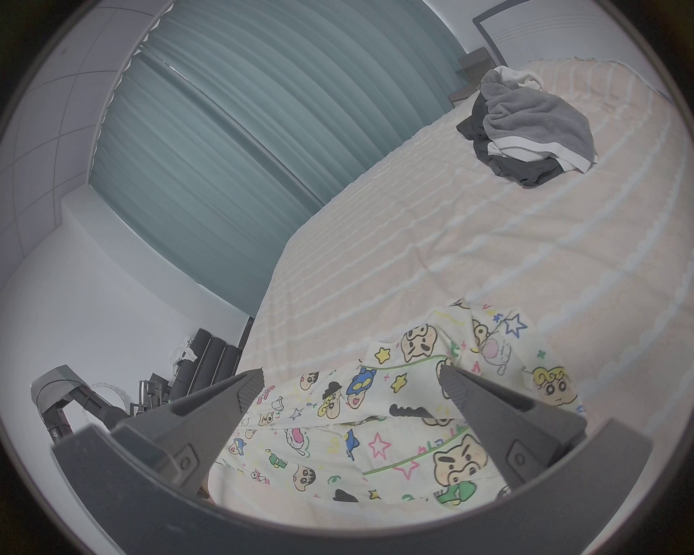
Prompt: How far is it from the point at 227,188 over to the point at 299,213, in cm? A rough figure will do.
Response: Approximately 65 cm

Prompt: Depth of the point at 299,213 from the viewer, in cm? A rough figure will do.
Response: Approximately 145 cm

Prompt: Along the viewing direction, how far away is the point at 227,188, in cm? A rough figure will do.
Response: Approximately 128 cm

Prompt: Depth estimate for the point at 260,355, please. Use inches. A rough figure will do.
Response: Approximately 21 in

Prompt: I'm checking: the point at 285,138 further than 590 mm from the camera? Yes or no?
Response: Yes

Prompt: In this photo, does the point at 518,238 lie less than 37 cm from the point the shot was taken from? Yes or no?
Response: Yes

